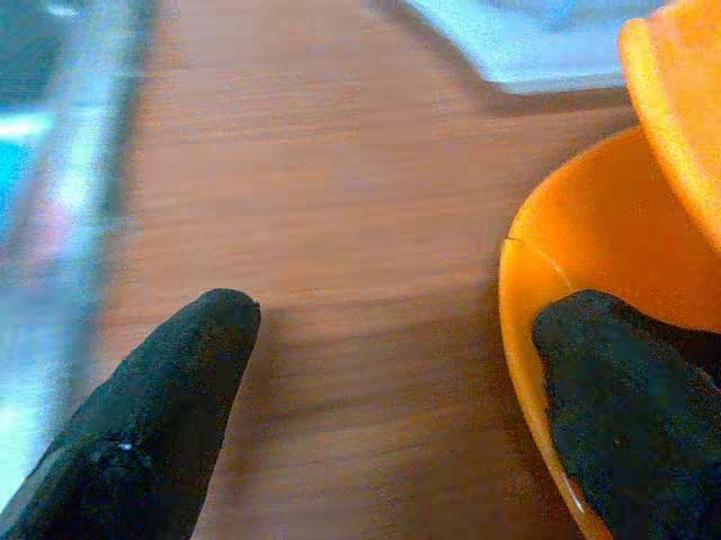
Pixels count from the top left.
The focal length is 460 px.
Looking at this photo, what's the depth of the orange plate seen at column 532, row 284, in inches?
4.2 in
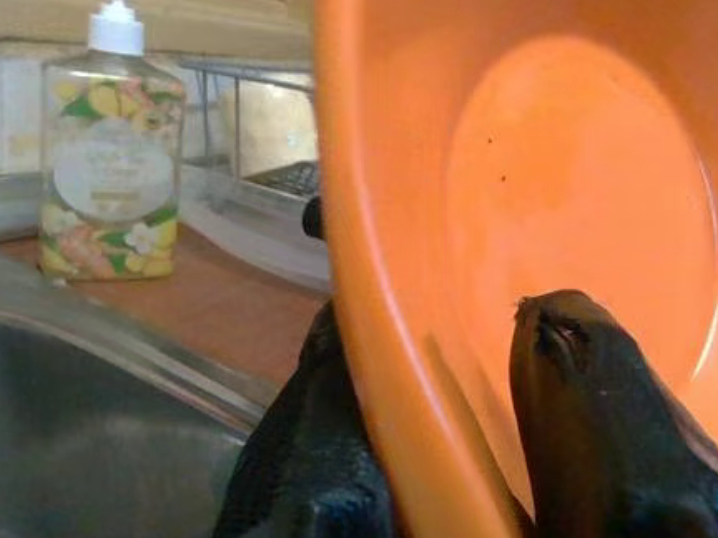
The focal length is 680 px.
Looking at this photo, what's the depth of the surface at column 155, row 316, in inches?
15.0 in
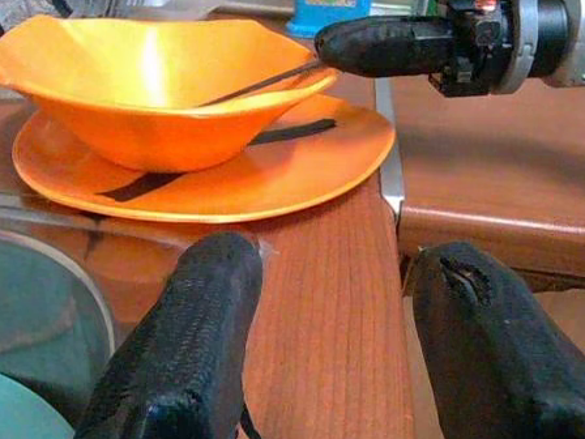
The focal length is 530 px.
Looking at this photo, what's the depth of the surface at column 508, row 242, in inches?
12.3 in
